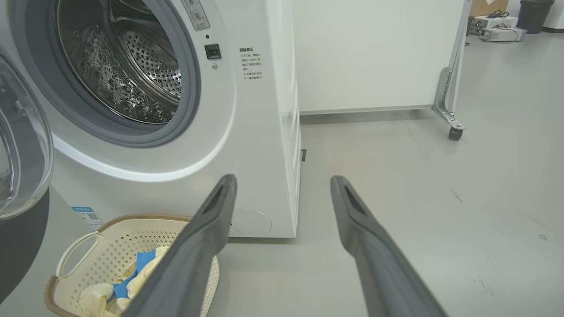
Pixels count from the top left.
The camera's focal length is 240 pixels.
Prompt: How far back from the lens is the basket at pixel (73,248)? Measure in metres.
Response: about 0.444 m

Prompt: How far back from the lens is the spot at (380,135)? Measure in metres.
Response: about 0.970 m

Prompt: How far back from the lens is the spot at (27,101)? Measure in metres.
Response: about 0.396 m

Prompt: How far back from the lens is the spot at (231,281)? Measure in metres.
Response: about 0.526 m

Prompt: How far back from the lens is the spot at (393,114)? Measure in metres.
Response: about 1.102 m

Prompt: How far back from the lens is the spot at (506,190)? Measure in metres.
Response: about 0.672 m

